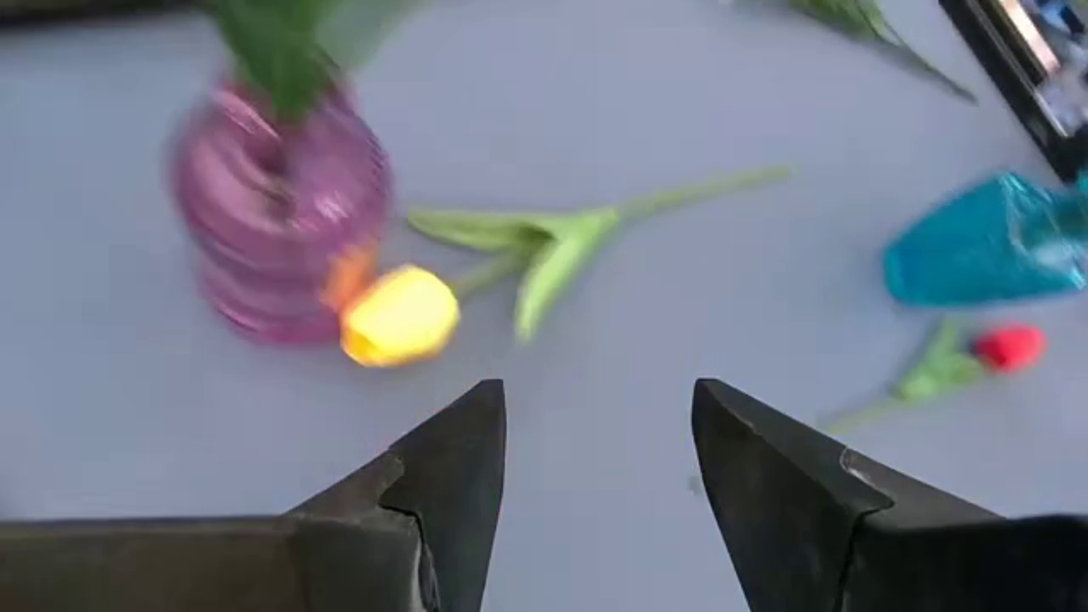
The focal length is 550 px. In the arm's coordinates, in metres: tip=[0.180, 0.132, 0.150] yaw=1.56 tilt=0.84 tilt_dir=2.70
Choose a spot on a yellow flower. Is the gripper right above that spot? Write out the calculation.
Yellow flower: pixel (398, 323)
Where the gripper would land: (427, 479)
Offset right in the image ≈ -0.025 m
Offset up in the image ≈ 0.054 m
Image right, in the arm's axes = (cos(yaw), sin(yaw)) = (cos(1.56), sin(1.56)) = (0.011, 1.000)
Image up, in the arm's axes = (-sin(yaw), cos(yaw)) = (-1.000, 0.011)
Move = offset right · image right + offset up · image up = -0.025 · (0.011, 1.000) + 0.054 · (-1.000, 0.011) = (-0.054, -0.024) m
Goal = tip + move = (0.180, 0.132) + (-0.054, -0.024) = (0.126, 0.108) m
Length of the move = √((-0.054)² + (-0.024)²) = 0.059 m
Lined up (within 0.02 m)? 0.059 ≥ 0.02, so no
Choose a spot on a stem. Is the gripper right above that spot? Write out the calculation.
Stem: pixel (674, 198)
Where the gripper would land: (427, 479)
Offset right in the image ≈ 0.138 m
Offset up in the image ≈ 0.175 m
Image right, in the arm's axes = (cos(yaw), sin(yaw)) = (cos(1.56), sin(1.56)) = (0.011, 1.000)
Image up, in the arm's axes = (-sin(yaw), cos(yaw)) = (-1.000, 0.011)
Move = offset right · image right + offset up · image up = 0.138 · (0.011, 1.000) + 0.175 · (-1.000, 0.011) = (-0.173, 0.140) m
Goal = tip + move = (0.180, 0.132) + (-0.173, 0.140) = (0.007, 0.272) m
Length of the move = √((-0.173)² + 0.140²) = 0.223 m
Lined up (within 0.02 m)? 0.223 ≥ 0.02, so no
